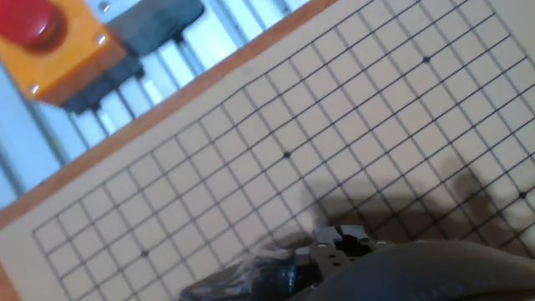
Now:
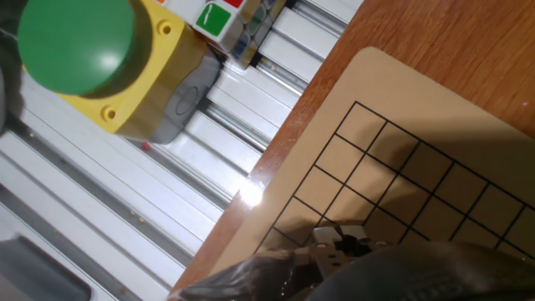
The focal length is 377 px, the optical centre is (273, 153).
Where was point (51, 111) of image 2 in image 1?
out of view
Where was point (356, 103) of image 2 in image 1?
out of view
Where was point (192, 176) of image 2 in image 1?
out of view
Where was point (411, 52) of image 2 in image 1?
out of view
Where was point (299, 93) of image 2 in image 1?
out of view
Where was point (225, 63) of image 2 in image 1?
out of view
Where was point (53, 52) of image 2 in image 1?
out of view
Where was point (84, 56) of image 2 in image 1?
out of view
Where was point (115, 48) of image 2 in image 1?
out of view
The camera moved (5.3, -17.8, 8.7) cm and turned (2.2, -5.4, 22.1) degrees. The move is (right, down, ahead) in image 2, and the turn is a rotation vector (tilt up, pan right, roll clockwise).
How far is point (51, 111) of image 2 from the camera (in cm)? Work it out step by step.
Match in image 1: out of view, so can't triangulate
Estimated depth ≈ 27.5 cm
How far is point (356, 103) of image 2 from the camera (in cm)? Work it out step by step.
Match in image 1: out of view, so can't triangulate
Estimated depth ≈ 23.9 cm
